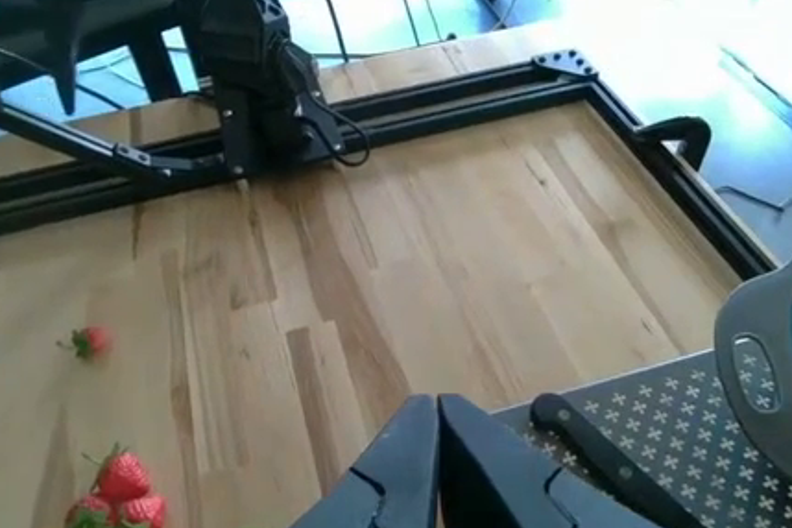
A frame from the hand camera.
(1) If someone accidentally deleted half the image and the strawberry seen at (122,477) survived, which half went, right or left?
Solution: Right
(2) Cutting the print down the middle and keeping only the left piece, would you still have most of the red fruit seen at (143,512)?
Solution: Yes
